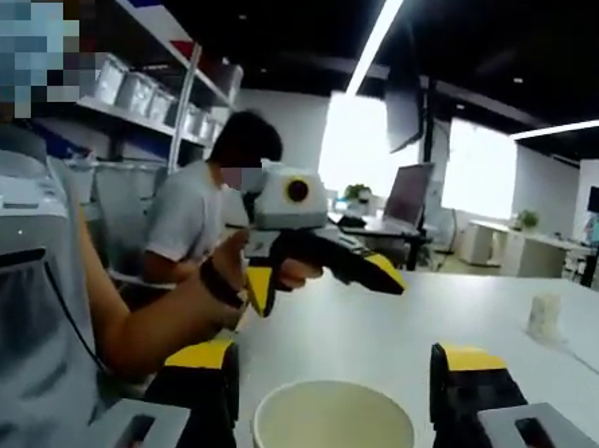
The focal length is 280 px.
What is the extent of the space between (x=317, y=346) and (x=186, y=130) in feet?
7.914

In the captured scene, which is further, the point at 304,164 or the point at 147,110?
the point at 304,164

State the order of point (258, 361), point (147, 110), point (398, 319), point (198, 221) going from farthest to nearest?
point (147, 110) → point (198, 221) → point (398, 319) → point (258, 361)

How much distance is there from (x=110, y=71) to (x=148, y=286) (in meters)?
1.167

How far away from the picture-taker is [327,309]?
51.4 centimetres

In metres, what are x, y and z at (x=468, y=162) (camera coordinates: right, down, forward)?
(3.278, -1.204, 4.780)

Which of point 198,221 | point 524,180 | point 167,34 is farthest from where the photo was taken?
point 524,180

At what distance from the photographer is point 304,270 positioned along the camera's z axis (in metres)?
0.319

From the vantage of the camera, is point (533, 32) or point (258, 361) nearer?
point (258, 361)

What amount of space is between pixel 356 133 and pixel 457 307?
15.613 feet

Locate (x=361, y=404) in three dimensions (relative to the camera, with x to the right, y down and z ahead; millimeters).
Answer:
(30, 93, 122)

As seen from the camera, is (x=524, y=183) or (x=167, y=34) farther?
(x=524, y=183)

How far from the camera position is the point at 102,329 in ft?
1.018

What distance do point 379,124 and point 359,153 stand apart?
0.685 m

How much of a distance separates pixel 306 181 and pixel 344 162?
4.854m

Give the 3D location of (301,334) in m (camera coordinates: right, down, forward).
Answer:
(0.001, 0.169, 0.411)

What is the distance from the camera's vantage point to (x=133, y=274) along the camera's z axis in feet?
2.914

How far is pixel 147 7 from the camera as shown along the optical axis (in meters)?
1.831

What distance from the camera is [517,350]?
1.130 feet

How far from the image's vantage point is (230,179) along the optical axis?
1.058 meters

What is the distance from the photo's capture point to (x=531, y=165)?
14.942ft

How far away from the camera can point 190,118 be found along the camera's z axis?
226.9cm

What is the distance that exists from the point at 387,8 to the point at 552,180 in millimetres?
5733
